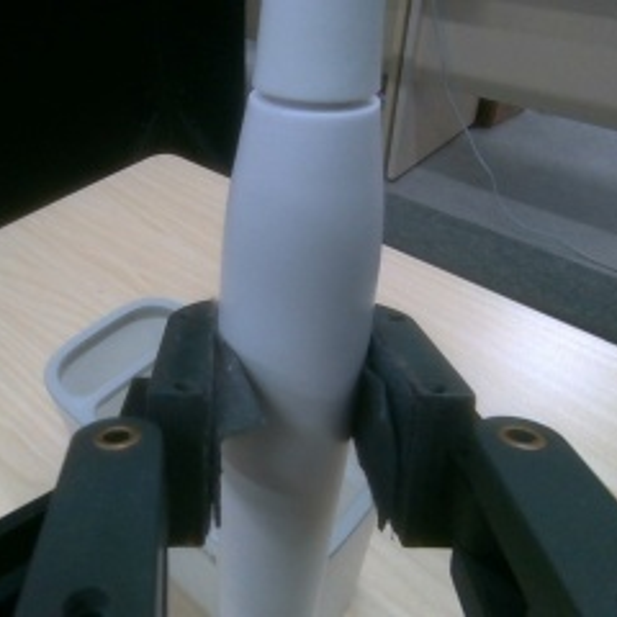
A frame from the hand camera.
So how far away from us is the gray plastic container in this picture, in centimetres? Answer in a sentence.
Its depth is about 25.8 cm.
